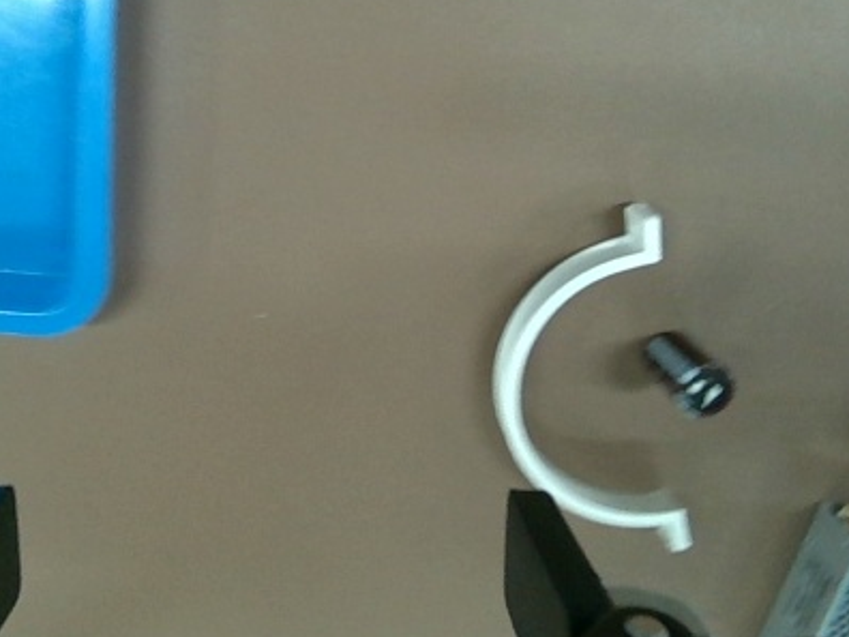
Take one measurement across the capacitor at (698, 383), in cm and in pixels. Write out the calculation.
Physical span ≈ 5.2 cm
Edges: (651, 336), (724, 409)
Span in pixels = √((724 − 651)² + (409 − 336)²) = 103 px
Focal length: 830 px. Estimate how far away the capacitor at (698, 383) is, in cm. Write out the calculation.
Depth = focal length × physical span ÷ span in pixels = 830 × 5.2 ÷ 103 = 41.9 cm
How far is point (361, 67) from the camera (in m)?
0.426
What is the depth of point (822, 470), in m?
0.476
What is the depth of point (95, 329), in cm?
46.2
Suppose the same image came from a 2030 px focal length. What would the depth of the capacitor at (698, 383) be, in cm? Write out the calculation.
Depth = focal length × physical span ÷ span in pixels = 2030 × 5.2 ÷ 103 = 102.5 cm
